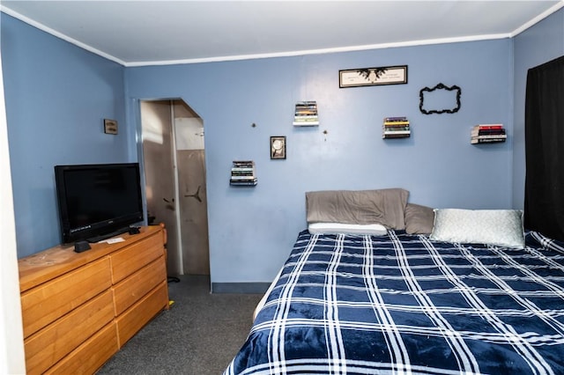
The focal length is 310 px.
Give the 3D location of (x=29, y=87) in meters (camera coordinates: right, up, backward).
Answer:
(-1.82, 0.72, -2.21)

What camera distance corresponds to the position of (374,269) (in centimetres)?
186

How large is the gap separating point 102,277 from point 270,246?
5.30 feet

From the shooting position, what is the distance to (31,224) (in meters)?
2.20

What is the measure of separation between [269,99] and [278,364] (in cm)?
258

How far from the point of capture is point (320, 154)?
3.13 m

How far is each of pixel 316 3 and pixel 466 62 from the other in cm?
167

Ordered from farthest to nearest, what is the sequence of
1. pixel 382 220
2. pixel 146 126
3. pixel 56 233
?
pixel 146 126 → pixel 382 220 → pixel 56 233

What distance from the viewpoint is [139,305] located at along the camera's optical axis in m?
2.49

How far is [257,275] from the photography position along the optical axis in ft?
10.9

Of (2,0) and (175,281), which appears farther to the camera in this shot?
(175,281)

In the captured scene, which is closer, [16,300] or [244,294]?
[16,300]

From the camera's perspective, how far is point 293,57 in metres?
3.11

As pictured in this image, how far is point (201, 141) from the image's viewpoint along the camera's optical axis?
12.7ft

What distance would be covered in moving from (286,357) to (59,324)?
4.76ft

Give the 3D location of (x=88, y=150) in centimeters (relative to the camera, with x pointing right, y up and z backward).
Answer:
(-175, 34, -278)

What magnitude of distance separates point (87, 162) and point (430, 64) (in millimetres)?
3305

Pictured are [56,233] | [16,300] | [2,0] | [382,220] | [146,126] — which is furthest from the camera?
[146,126]

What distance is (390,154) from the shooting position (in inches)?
119

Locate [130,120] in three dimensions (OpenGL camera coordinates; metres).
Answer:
(-1.65, 0.73, -3.35)

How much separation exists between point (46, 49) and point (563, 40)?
3.85 metres

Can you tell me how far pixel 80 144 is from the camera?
8.82 feet

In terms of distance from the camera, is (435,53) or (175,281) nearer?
(435,53)
